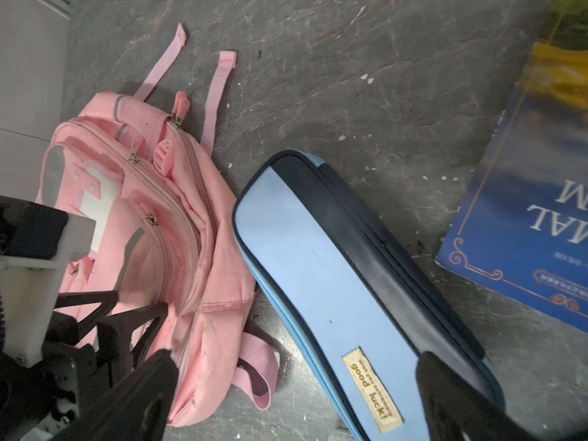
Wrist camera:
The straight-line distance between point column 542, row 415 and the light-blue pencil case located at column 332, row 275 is 16 cm.
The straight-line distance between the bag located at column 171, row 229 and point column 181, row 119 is 16 cm.
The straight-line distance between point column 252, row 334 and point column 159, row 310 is 10 cm.
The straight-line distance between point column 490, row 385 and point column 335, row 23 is 30 cm.
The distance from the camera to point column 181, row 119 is 33 cm.
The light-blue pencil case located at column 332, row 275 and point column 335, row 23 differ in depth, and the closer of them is the light-blue pencil case located at column 332, row 275.
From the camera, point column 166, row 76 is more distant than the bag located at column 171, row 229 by 11 cm.
